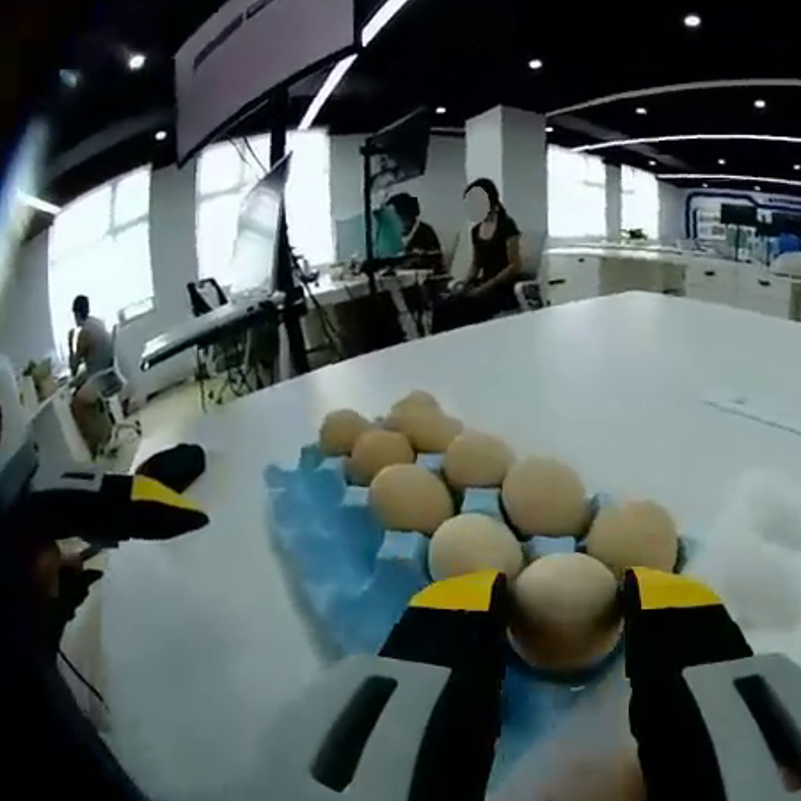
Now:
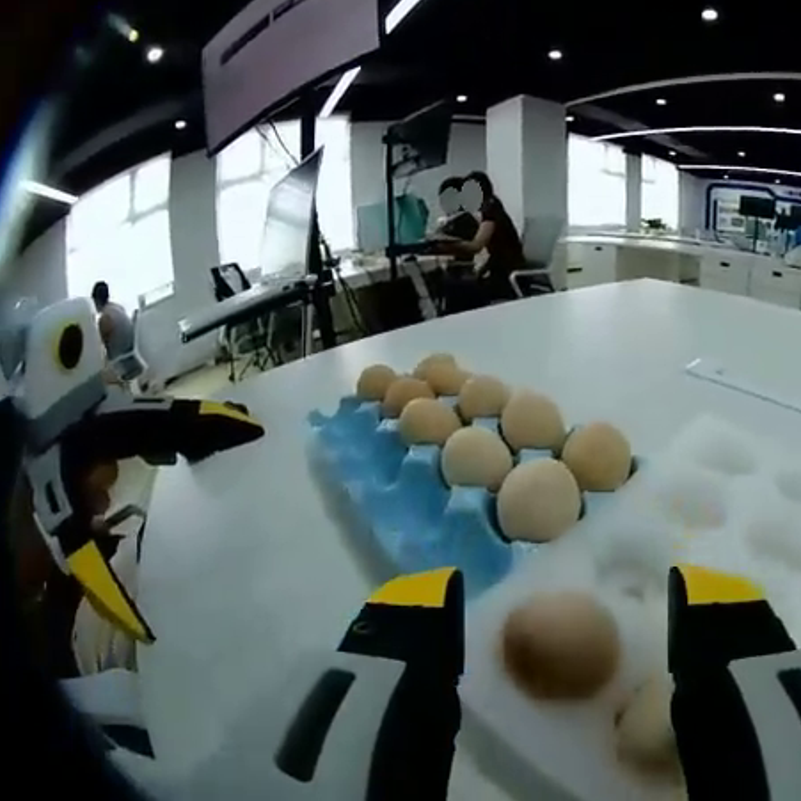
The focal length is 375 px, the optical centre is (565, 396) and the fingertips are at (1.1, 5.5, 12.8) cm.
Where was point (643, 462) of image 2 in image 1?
[696, 544]
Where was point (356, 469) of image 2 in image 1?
[322, 554]
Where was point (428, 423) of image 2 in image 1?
[407, 499]
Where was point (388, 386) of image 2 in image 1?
[356, 438]
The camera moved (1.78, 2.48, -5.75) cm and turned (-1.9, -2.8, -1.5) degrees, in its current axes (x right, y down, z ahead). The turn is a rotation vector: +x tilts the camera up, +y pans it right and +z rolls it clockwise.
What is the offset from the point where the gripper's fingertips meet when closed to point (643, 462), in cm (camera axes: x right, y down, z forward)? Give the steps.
In image 1: (696, 544)
Lens distortion: too large to triangulate
Depth by eye: about 21.4 cm
Right of the camera: about 4.6 cm
Down from the camera: about 3.9 cm
Offset = (right, down, depth) - fingertips = (4.6, 3.9, 21.4) - (1.1, 5.5, 12.8) = (3.5, -1.6, 8.6) cm
Is that point where the fingertips would close? no
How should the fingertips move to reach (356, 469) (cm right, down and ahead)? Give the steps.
In image 1: (322, 554)
Lens distortion: too large to triangulate
Depth by eye: about 21.2 cm
Right of the camera: about -13.5 cm
Down from the camera: about 4.8 cm
Offset = (right, down, depth) - fingertips = (-13.5, 4.8, 21.2) - (1.1, 5.5, 12.8) = (-14.6, -0.7, 8.4) cm
Is that point where the fingertips would close? no
